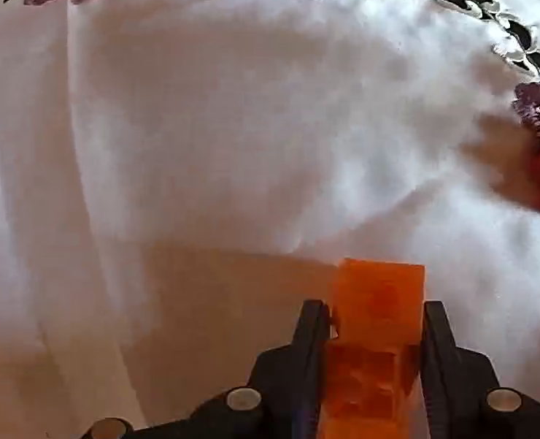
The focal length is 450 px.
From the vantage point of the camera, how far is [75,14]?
0.670ft

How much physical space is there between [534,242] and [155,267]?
0.137 metres

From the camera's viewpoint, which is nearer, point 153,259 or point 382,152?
point 153,259

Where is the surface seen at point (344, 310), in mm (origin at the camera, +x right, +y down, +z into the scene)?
(18, 23, 112)

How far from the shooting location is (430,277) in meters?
0.143

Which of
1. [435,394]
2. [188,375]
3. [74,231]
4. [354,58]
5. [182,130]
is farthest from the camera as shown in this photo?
[354,58]

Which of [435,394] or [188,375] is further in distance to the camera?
[188,375]

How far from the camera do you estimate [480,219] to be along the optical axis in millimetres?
153

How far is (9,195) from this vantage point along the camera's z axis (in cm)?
15.6

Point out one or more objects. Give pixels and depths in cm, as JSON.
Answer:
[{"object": "white embroidered cloth", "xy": [155, 125], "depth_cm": 17.2}]

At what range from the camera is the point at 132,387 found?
0.416 feet

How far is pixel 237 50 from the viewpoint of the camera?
19.2 cm

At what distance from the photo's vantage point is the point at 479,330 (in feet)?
0.438

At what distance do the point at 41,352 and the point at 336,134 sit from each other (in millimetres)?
135

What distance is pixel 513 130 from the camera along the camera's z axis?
0.173 meters

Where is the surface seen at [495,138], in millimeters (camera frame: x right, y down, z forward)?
(95, -35, 171)

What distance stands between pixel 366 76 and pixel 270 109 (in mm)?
47

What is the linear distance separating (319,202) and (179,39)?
0.345 ft
